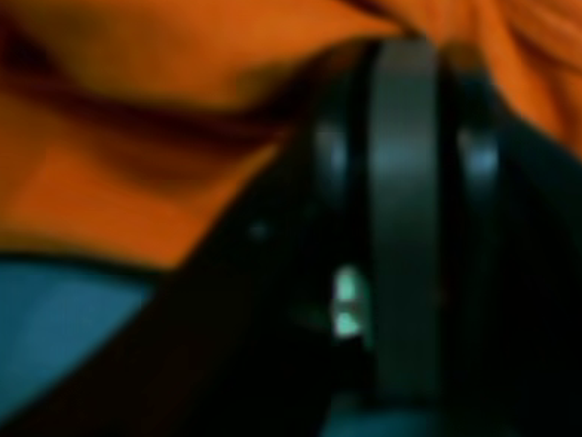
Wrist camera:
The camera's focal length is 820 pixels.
Work out which of point [380, 0] and point [322, 134] is closer to the camera.
Answer: Point [322, 134].
Camera-to-point [64, 324] range?
Answer: About 150 millimeters.
I'm trying to figure out if point [382, 247] or point [88, 165] is closer to the camera. Which?
Answer: Point [382, 247].
Estimate the camera's range to point [355, 115].
Answer: About 98 millimeters.
